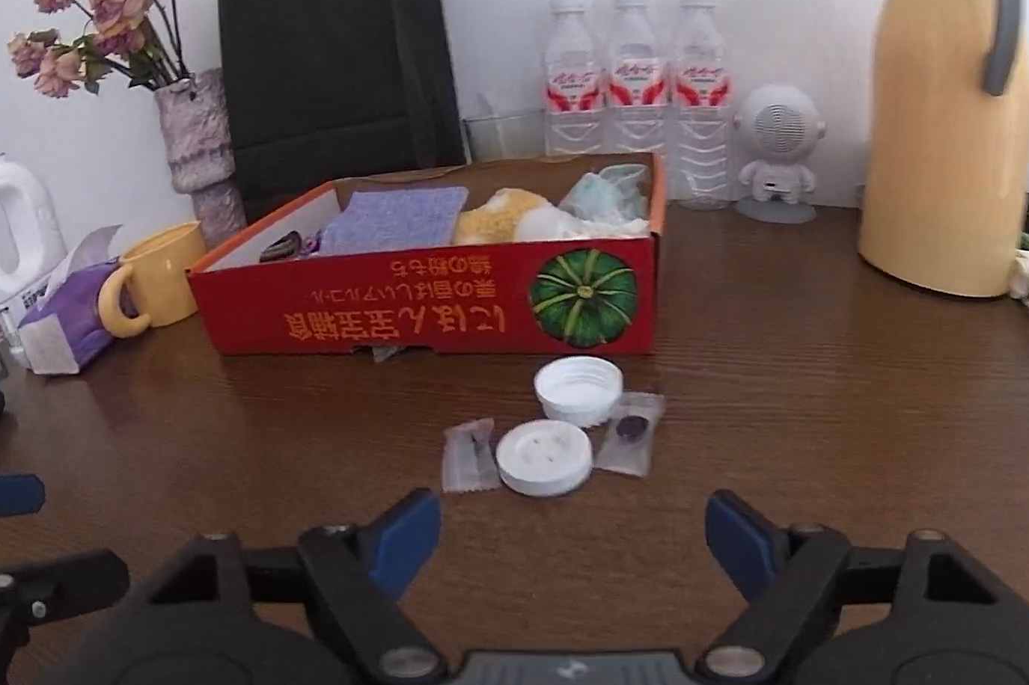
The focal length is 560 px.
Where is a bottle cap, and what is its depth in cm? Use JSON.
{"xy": [544, 457], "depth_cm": 23.5}
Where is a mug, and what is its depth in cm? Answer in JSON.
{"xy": [153, 268], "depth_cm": 40.3}
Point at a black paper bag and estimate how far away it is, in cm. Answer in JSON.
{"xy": [337, 59], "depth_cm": 45.5}
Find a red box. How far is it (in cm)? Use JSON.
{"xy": [444, 298], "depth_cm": 30.8}
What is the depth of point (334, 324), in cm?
32.9
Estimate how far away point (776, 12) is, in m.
0.453
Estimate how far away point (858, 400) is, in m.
0.261
